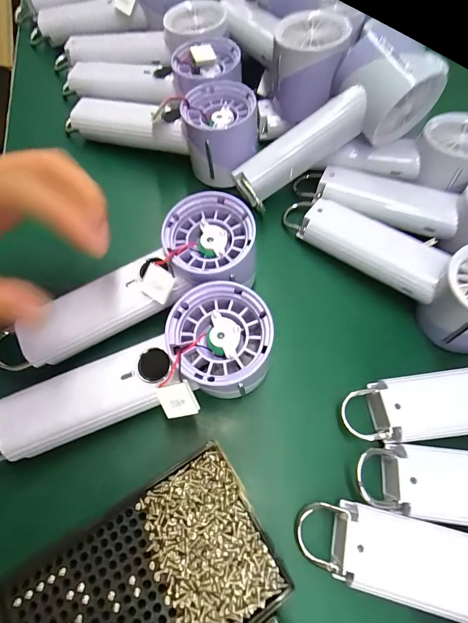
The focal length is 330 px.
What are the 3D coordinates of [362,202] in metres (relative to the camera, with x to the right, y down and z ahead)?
(0.108, -0.092, 0.279)

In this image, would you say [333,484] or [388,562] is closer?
[388,562]

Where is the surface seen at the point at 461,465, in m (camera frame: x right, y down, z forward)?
(0.137, 0.093, 0.199)

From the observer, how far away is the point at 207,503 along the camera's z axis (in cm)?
19.3

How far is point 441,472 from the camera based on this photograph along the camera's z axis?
0.199m

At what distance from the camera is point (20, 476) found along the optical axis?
213 mm

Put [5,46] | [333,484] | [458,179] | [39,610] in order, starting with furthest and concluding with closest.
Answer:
[5,46], [458,179], [333,484], [39,610]

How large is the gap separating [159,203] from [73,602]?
30.6 centimetres

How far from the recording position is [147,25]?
0.350 metres

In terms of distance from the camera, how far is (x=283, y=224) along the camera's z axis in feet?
0.978

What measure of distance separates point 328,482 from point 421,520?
58 millimetres

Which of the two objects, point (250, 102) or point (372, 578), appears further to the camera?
point (250, 102)

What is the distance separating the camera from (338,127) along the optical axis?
0.273 meters

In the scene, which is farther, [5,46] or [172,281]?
[5,46]

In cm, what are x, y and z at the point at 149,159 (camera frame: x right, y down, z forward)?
(-8.1, -14.5, 31.7)

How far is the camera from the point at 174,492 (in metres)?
0.197

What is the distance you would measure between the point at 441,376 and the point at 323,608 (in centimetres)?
16.9

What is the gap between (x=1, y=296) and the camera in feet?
0.579

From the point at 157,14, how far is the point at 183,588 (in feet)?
1.536

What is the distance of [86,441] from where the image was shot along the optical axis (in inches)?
8.92

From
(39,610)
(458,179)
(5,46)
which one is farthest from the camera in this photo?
(5,46)

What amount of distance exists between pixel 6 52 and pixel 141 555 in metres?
0.714

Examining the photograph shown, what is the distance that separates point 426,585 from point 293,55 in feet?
1.200
